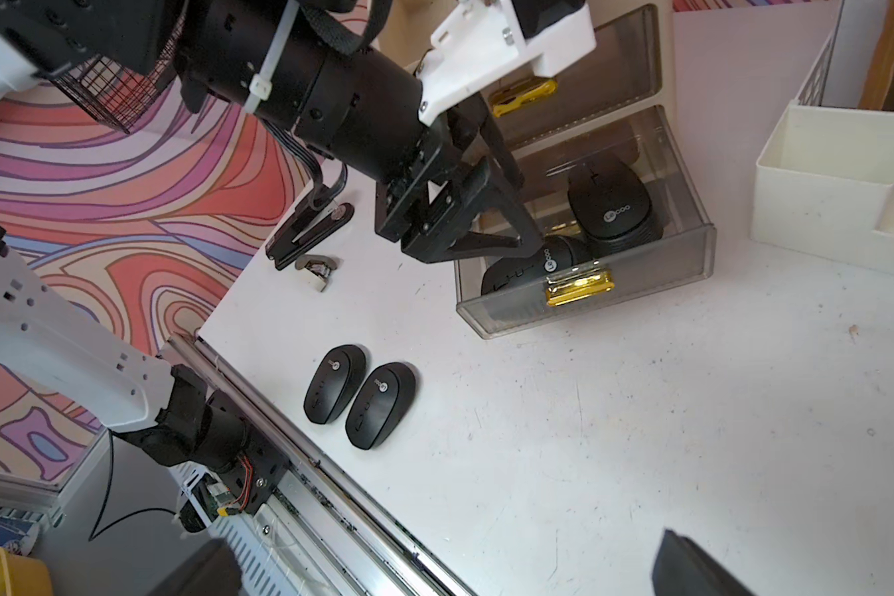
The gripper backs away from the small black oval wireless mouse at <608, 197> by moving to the left.
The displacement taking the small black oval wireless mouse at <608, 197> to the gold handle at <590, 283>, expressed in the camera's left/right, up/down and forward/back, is 2.1 cm left, 6.9 cm down and 2.0 cm back.
